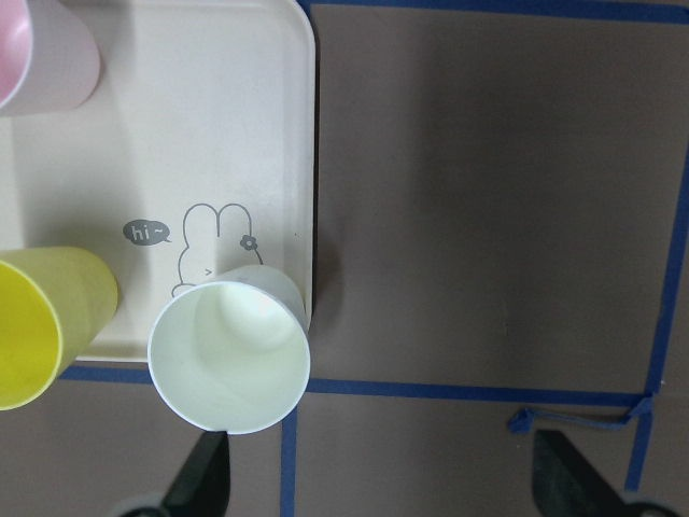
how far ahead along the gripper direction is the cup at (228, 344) Roughly 15.6 centimetres.
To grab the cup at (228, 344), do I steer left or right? Left.
